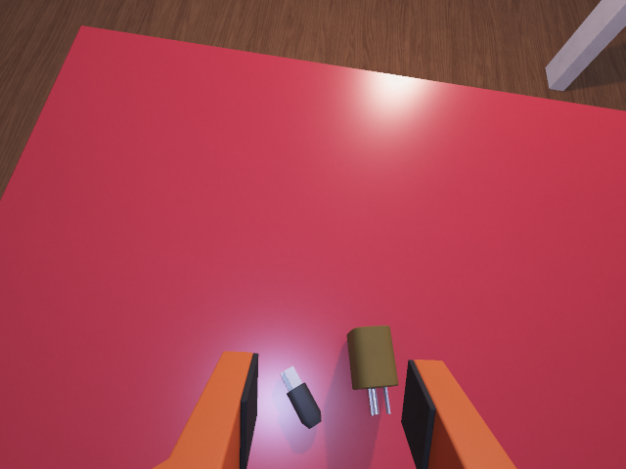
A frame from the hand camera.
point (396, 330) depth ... 13.5 in
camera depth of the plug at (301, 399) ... 11.8 in
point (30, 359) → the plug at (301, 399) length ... 8.2 in
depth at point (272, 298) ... 13.4 in
